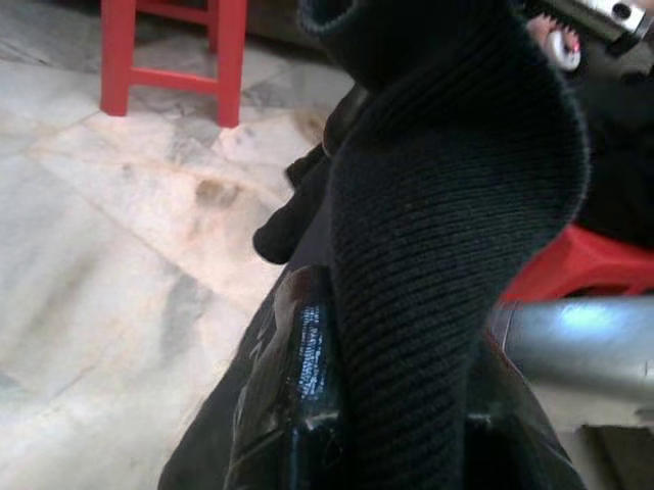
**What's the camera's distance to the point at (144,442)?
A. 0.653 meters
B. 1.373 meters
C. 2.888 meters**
A

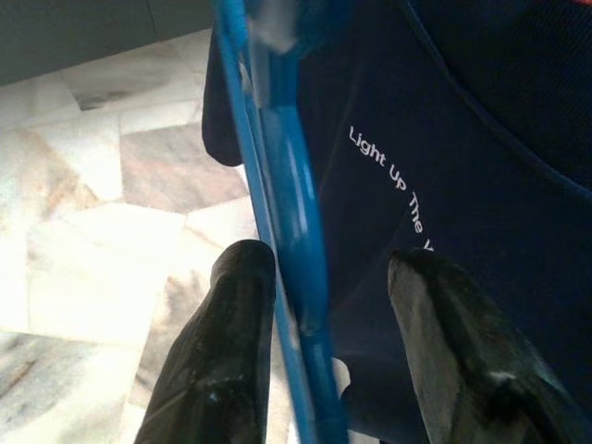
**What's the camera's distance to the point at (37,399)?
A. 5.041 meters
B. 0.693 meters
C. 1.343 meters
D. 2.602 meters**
B

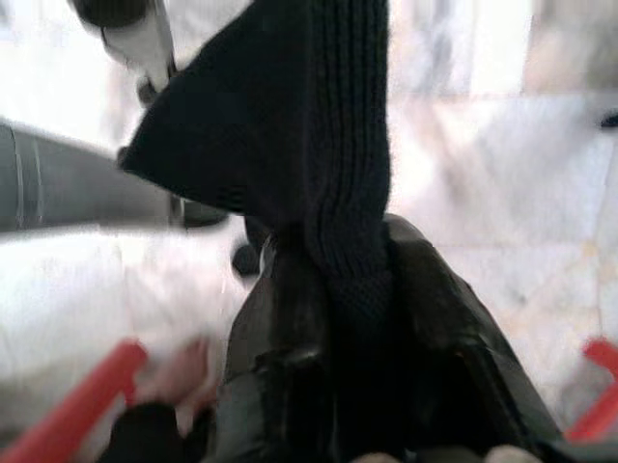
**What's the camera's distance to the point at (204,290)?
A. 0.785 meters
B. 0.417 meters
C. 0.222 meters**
A

